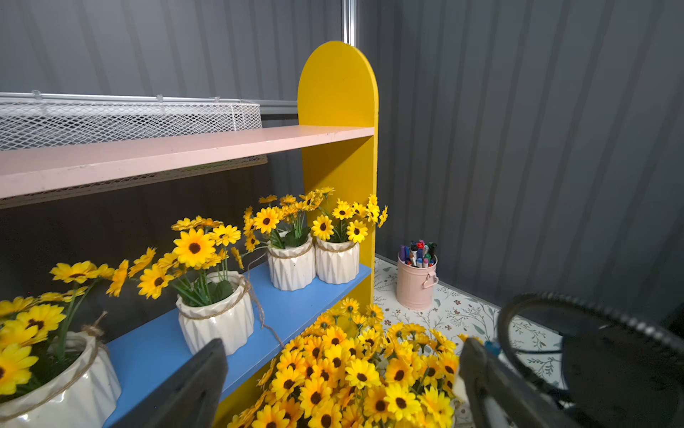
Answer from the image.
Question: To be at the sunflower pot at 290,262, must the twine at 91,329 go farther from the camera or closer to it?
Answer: farther

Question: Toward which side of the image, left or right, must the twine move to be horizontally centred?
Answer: right

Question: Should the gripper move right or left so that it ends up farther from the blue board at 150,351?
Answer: right

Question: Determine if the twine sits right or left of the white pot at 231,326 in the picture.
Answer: left

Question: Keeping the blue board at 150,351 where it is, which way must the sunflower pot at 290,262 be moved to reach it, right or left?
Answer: left

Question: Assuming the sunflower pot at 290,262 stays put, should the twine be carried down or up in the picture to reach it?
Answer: up

